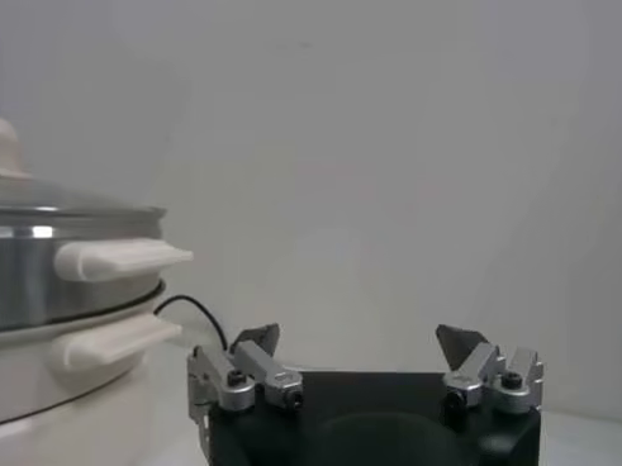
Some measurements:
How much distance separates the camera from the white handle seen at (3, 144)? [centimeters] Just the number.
33

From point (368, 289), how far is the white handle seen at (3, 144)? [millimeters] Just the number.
416

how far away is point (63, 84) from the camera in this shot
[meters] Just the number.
0.73

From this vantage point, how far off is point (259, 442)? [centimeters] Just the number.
13

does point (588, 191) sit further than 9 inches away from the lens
yes

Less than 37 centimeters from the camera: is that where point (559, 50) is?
no

